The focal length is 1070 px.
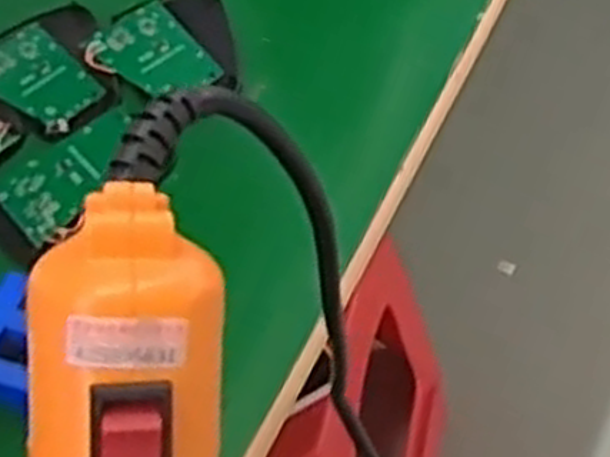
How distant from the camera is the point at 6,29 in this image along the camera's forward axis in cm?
64.9

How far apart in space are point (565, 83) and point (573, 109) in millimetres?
46

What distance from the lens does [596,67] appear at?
4.827ft

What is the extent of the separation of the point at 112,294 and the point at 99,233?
0.043 ft

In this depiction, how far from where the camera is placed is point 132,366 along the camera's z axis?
217mm

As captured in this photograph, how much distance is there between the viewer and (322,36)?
0.93 meters

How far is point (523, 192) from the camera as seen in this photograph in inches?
53.75

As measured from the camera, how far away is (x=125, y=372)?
0.22 metres

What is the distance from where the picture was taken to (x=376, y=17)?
93.1 centimetres

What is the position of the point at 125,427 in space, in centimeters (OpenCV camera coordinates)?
(-3.5, 3.9, 21.4)

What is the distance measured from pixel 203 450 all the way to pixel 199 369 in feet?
0.06

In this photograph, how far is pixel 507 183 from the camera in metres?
1.36

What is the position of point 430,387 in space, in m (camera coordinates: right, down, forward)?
(0.138, 0.173, 1.164)

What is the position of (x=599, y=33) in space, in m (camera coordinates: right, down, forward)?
(0.426, -0.283, 1.511)

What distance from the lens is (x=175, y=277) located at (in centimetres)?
22.6
